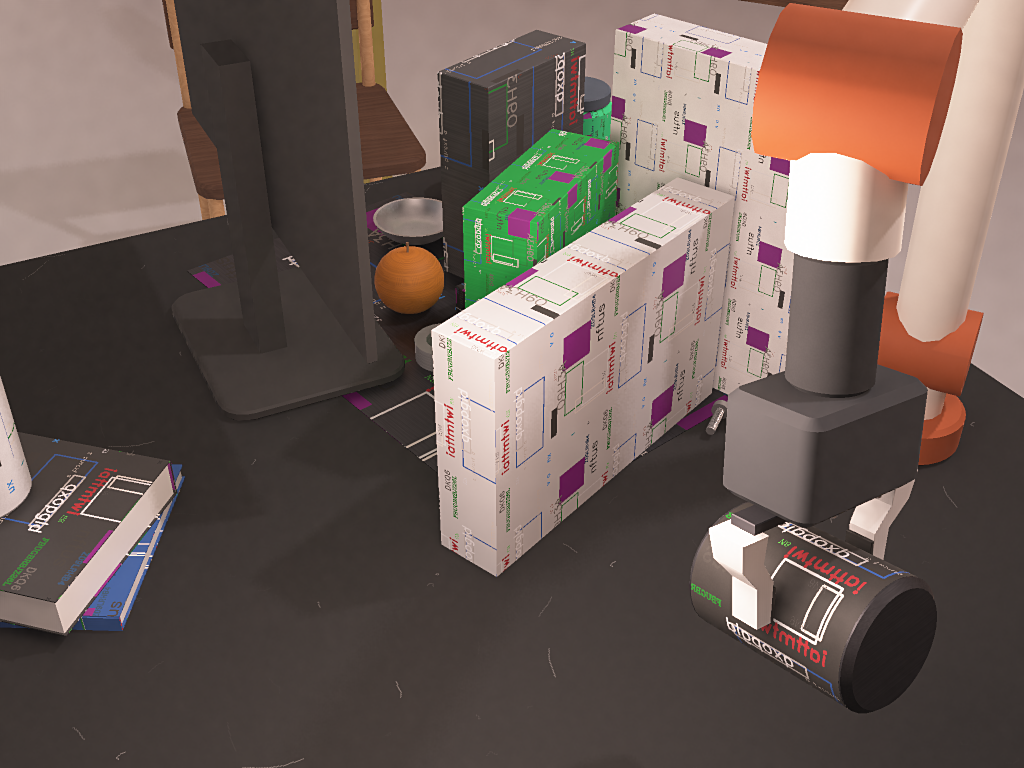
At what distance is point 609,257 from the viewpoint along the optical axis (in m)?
0.868

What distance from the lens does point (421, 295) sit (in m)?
1.133

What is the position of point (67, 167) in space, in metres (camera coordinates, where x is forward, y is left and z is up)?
(3.326, 1.229, 0.599)

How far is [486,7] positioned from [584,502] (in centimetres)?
379.3

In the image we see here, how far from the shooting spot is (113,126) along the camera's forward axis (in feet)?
11.658

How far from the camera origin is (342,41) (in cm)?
73.1

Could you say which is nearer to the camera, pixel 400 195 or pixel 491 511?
pixel 491 511

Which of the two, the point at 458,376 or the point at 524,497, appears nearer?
the point at 458,376

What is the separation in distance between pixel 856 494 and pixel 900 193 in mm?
145

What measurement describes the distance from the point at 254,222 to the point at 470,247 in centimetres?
22.6

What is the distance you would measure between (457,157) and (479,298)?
0.887ft

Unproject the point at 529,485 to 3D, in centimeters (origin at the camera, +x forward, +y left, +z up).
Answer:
(86.1, -1.3, -7.3)

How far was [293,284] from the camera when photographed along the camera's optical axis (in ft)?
3.913

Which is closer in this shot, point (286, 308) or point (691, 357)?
point (691, 357)

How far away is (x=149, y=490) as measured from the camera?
35.14 inches

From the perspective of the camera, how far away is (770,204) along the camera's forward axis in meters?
0.938

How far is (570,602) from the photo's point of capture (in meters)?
0.855
